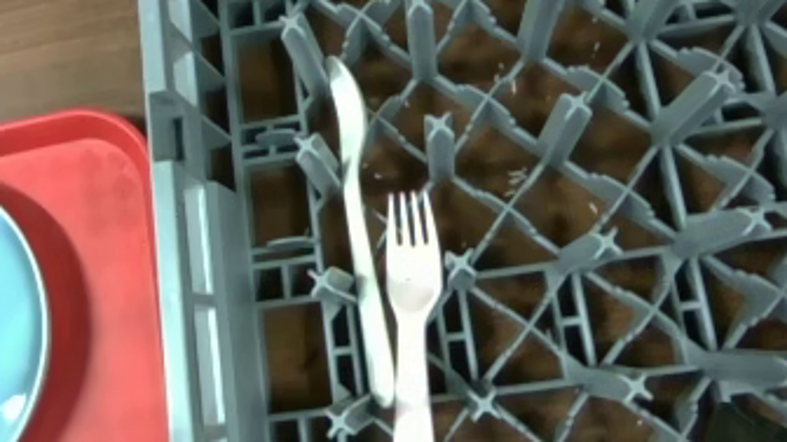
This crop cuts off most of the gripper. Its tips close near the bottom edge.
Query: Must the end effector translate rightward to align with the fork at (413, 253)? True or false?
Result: true
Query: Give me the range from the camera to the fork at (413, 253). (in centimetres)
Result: 33.8 cm
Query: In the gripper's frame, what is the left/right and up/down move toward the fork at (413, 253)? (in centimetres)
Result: right by 3.3 cm, down by 10.8 cm
